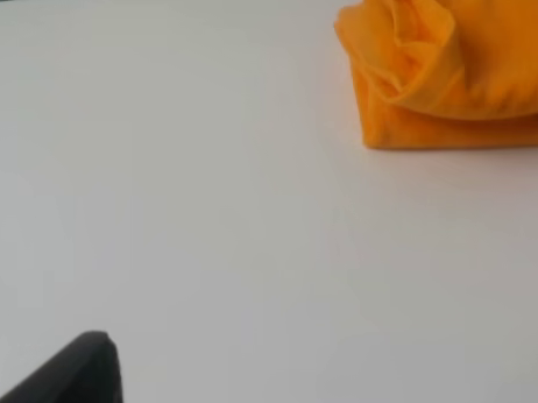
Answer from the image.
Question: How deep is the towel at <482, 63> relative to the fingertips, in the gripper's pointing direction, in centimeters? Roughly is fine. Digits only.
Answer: 39

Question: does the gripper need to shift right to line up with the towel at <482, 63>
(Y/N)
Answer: Y.

